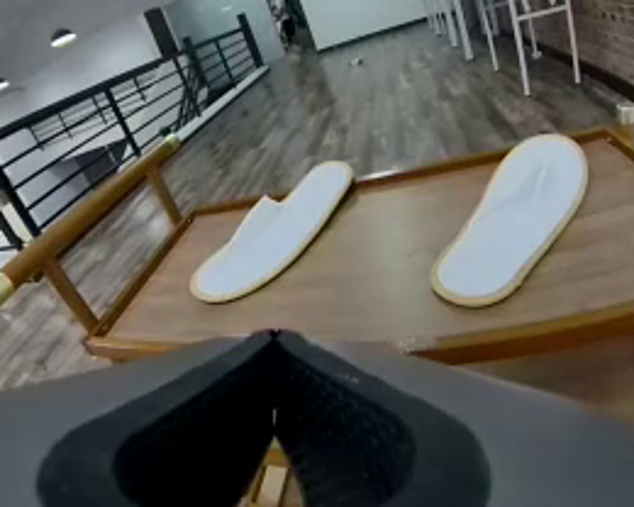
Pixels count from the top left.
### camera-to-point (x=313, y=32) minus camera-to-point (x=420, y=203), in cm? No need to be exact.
~435 centimeters

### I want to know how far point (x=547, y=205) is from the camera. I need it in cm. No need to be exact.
~34 centimeters

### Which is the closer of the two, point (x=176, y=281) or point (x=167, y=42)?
Point (x=176, y=281)

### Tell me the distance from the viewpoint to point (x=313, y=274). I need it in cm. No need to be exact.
~40 centimeters

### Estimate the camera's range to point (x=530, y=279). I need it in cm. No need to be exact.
~30 centimeters

